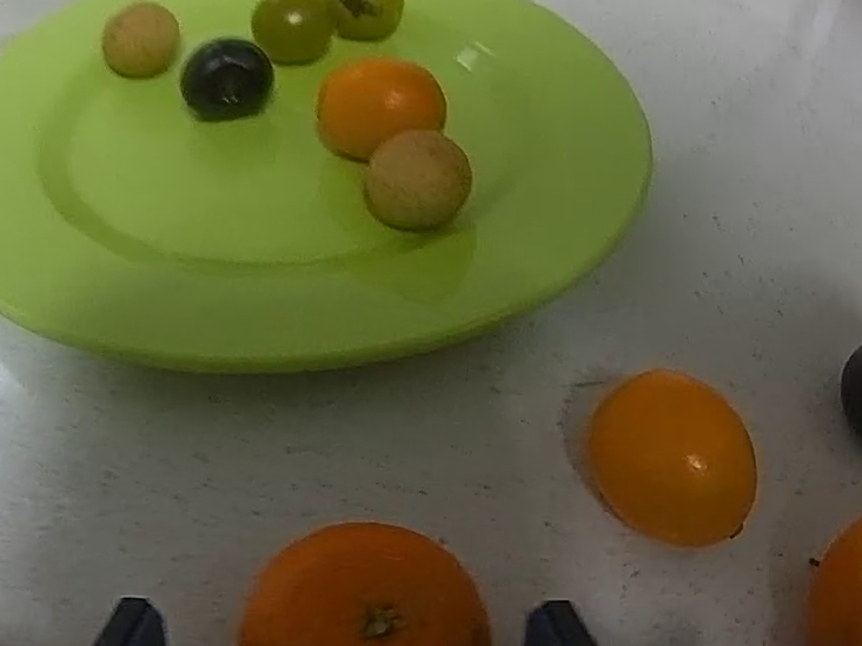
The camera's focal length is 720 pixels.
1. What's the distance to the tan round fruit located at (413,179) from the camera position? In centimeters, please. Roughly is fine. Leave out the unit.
16
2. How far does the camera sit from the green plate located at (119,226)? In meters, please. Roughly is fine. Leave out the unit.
0.18
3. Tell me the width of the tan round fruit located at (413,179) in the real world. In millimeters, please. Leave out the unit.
26
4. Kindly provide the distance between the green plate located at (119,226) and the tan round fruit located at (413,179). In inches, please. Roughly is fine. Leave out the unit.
3
